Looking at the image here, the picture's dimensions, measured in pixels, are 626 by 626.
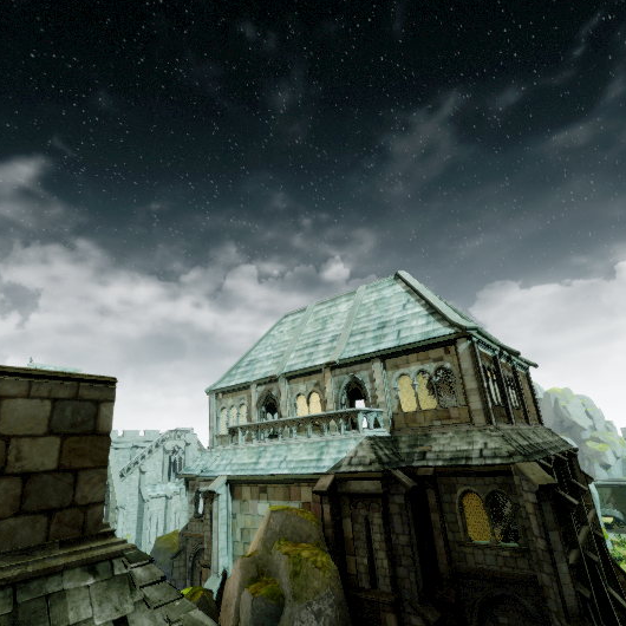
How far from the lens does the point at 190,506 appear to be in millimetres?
24513

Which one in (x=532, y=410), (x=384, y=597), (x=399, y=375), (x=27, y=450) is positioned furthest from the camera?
(x=532, y=410)

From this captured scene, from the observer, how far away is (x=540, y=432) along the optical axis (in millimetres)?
22349

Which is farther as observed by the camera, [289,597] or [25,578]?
[289,597]

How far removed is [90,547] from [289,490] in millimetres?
14398

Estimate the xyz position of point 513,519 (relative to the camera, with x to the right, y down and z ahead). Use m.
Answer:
(10.50, 10.94, 20.28)

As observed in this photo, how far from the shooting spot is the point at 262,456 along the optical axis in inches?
761

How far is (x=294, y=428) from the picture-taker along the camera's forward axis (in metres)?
19.2

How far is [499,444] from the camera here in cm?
1493

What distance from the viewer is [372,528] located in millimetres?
14738

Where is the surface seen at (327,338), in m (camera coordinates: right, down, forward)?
(0.90, 1.71, 23.71)

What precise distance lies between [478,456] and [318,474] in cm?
651

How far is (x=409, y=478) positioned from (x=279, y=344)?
1419 cm

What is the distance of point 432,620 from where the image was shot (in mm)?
13072

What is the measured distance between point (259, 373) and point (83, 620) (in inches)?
860

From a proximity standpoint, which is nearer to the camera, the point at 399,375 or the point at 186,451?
the point at 399,375

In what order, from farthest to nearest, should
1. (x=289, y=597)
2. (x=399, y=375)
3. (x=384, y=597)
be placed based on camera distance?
(x=399, y=375) > (x=384, y=597) > (x=289, y=597)

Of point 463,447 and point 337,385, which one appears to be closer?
point 463,447

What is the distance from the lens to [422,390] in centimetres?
3125

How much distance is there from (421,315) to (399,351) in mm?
2517

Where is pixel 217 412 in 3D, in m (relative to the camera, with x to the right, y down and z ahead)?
(-6.79, 7.24, 26.59)

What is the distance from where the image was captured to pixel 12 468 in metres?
3.92

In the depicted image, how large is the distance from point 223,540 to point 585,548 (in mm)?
17180
